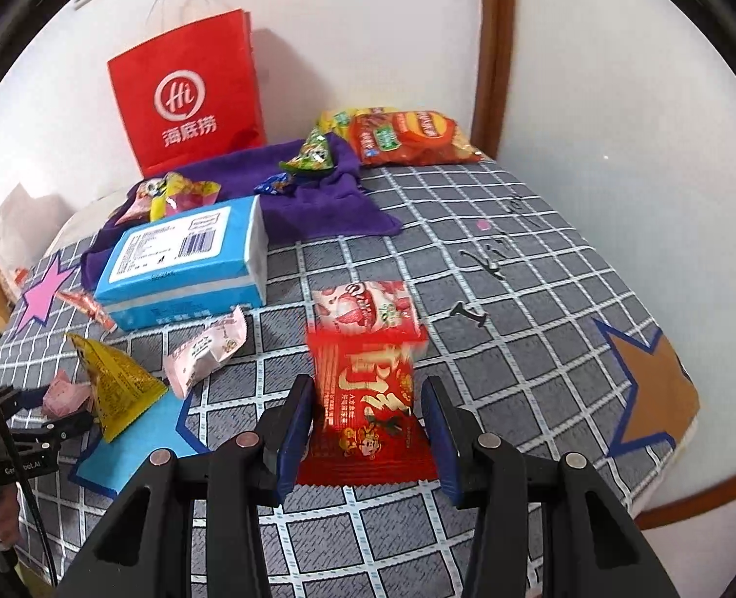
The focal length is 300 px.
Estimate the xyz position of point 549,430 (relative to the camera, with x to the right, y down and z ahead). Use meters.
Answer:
(0.120, 0.085, 0.157)

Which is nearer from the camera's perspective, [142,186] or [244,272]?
[244,272]

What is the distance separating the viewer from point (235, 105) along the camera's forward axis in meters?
0.353

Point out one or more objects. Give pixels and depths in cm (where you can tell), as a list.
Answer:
- red snack packet (369, 389): 10.5 cm
- brown star (655, 394)
- red paper bag (192, 92): 31.1 cm
- strawberry packet (362, 310): 21.5 cm
- orange chip bag (410, 139): 38.9 cm

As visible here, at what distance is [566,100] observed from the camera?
1.159ft

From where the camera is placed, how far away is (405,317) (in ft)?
0.676

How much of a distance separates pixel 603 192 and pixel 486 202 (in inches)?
9.54

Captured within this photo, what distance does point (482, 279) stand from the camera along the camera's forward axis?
252 millimetres

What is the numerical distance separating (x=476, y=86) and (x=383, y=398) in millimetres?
706

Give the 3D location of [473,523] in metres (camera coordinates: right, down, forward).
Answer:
(0.061, 0.128, 0.128)

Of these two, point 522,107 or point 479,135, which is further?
point 479,135

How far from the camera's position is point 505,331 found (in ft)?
0.698

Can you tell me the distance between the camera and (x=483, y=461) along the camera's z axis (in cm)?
6.9

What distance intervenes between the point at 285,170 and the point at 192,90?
8.66 inches

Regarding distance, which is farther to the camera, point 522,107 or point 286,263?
point 522,107

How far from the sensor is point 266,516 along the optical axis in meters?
0.131

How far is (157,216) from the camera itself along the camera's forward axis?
275 millimetres

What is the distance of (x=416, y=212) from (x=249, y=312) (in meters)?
0.203
